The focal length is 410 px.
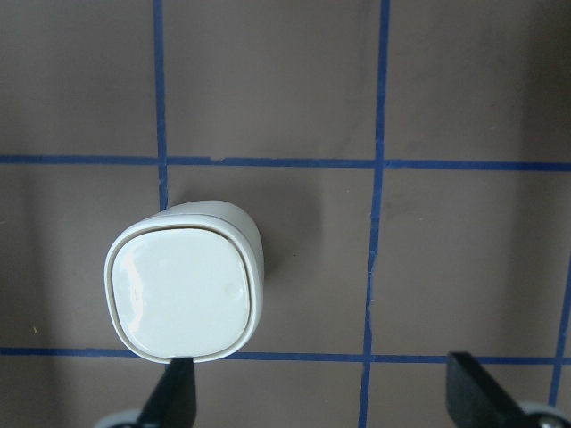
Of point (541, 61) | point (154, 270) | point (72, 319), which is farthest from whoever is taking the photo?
point (72, 319)

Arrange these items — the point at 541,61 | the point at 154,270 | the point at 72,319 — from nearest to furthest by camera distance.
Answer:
the point at 154,270 < the point at 541,61 < the point at 72,319

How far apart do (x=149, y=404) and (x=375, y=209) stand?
0.390 m

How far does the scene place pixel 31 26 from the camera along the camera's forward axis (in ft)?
1.433

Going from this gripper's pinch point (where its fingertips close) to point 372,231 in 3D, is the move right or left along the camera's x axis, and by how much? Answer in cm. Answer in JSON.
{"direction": "right", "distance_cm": 8.6}

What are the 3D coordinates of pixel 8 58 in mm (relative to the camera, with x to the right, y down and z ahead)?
(-300, -168, 443)

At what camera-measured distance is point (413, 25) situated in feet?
1.433

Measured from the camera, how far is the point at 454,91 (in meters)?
0.449

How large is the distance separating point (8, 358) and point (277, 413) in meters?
0.343

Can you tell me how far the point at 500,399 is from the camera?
0.113m

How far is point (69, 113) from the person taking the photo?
455 millimetres

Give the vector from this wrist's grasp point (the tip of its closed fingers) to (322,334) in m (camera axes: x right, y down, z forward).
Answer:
(0.031, 0.089, 0.342)

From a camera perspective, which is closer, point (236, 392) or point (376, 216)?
point (376, 216)

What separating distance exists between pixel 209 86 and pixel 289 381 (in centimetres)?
36.1

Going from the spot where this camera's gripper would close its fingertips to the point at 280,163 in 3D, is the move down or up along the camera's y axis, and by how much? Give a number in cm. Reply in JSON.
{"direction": "up", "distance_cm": 11.4}

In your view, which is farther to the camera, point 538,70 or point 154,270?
point 538,70

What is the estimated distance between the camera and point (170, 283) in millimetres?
346

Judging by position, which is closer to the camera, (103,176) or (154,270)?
(154,270)

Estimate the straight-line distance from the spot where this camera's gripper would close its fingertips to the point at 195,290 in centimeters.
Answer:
20.7

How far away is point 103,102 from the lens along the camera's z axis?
452 millimetres

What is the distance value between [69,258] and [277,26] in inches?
13.93

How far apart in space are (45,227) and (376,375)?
432mm

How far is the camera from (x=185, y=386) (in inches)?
5.17

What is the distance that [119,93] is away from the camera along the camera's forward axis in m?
0.450

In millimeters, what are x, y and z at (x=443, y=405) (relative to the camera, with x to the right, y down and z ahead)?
(196, 240, 519)

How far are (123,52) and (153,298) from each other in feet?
0.880

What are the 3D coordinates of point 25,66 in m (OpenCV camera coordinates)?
(-0.282, -0.159, 0.445)
